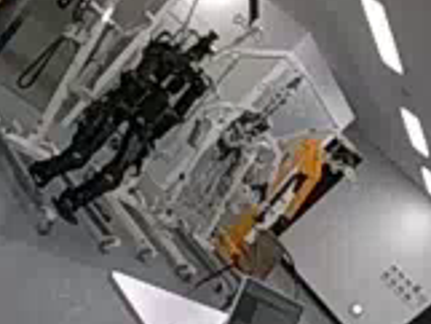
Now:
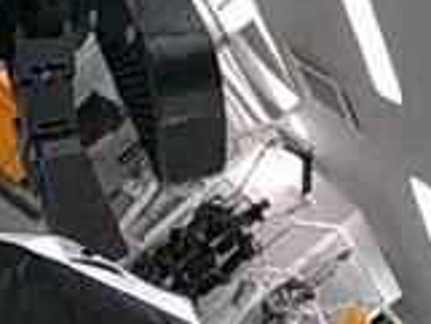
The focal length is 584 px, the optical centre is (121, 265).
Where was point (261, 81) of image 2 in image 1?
out of view
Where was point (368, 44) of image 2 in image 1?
out of view
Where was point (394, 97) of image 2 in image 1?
out of view
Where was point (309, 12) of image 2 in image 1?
out of view
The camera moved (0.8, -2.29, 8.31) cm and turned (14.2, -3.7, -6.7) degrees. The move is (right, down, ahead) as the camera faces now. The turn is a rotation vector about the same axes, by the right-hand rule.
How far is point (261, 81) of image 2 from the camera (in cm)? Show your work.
In image 1: out of view, so can't triangulate
Estimated depth ≈ 614.3 cm
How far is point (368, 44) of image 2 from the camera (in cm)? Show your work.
In image 1: out of view, so can't triangulate
Estimated depth ≈ 389.2 cm
